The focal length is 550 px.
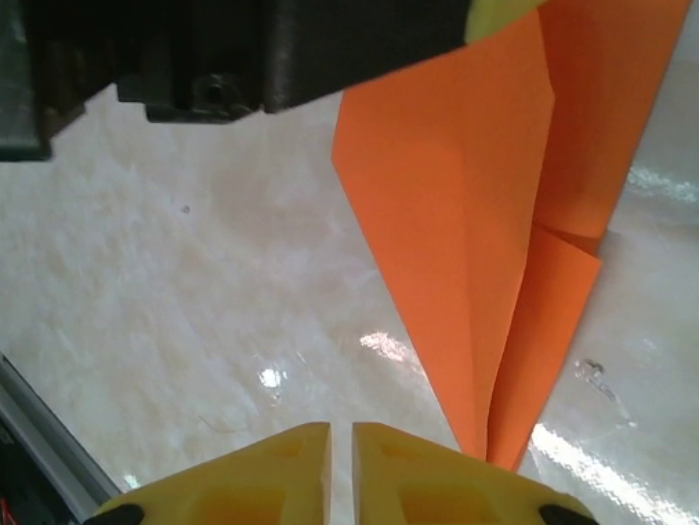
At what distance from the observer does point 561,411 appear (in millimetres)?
159

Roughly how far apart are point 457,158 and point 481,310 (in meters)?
0.05

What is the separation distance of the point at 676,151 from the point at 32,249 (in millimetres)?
347

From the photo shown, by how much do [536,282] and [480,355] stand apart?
0.03 m

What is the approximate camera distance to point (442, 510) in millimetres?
73

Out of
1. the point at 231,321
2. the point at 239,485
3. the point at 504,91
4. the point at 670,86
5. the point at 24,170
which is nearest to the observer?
the point at 239,485

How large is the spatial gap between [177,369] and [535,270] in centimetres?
18.1

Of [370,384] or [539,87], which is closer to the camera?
[539,87]

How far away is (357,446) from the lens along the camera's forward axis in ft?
0.26

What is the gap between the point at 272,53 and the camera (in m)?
0.08

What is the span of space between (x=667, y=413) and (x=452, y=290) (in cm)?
6.6

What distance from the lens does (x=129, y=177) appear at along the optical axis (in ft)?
0.88

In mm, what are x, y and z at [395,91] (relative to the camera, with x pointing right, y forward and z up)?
(15, 177, 56)

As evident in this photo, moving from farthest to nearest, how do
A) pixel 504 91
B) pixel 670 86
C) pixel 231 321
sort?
pixel 231 321 > pixel 504 91 > pixel 670 86

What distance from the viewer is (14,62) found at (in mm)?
63

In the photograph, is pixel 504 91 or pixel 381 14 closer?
pixel 381 14

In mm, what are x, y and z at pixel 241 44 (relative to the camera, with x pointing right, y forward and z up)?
(-16, 81, 33)

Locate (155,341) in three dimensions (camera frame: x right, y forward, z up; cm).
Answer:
(-9.7, 27.2, -4.0)

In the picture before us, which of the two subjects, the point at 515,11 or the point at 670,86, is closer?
the point at 515,11

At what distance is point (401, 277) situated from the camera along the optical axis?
0.605ft

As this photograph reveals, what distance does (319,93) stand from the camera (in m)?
0.08

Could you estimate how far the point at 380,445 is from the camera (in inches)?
3.19
